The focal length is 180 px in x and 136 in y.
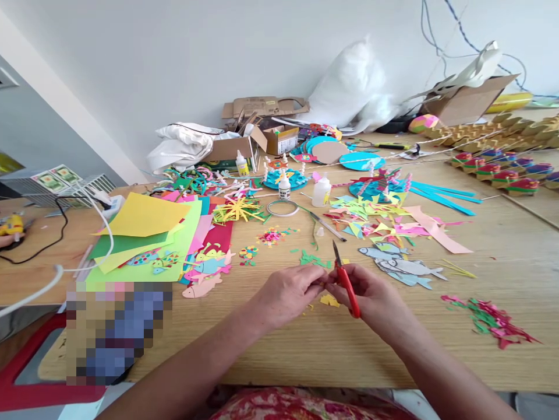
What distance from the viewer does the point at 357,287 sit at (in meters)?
0.27

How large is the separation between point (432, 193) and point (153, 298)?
0.74 m

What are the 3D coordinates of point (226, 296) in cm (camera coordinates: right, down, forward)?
(-9.7, 21.0, 32.4)

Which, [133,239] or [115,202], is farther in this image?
[115,202]

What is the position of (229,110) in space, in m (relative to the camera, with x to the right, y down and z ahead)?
(-0.248, -0.652, 0.871)

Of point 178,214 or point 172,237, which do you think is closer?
point 172,237

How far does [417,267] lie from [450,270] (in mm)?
51

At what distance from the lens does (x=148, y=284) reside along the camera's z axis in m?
0.32

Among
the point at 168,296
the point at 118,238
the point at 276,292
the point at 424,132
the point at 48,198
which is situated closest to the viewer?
the point at 276,292

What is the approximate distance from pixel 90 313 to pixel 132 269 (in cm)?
10.7

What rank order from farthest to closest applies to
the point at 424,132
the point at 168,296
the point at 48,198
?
the point at 424,132, the point at 48,198, the point at 168,296

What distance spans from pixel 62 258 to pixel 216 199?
1.493 feet

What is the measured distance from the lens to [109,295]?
0.945 feet

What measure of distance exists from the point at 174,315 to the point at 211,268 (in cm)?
11.6

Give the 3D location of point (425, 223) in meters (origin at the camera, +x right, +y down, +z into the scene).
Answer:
(0.321, 0.039, 0.468)

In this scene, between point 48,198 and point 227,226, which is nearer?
point 227,226

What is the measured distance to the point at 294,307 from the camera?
0.719 ft

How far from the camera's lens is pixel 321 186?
0.47 metres

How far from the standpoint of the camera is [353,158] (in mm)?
727

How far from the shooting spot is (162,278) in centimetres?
33.8

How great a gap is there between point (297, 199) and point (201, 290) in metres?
0.39

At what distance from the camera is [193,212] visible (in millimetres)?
506

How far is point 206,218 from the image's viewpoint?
0.49 m
